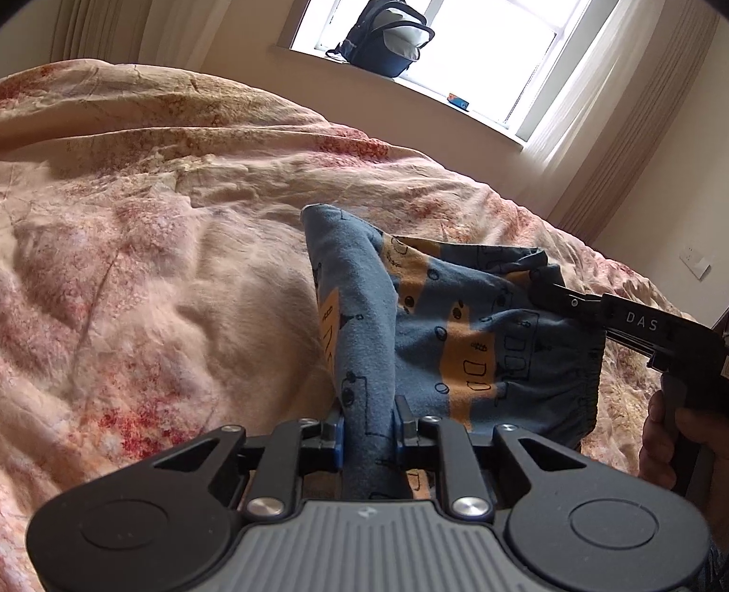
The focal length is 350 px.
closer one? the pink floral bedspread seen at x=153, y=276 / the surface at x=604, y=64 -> the pink floral bedspread seen at x=153, y=276
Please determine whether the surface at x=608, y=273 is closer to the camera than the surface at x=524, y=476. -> no
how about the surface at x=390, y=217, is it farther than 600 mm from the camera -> no
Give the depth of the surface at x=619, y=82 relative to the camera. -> 1115 mm
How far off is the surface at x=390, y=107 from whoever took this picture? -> 1483 mm
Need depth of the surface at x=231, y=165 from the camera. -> 317 mm
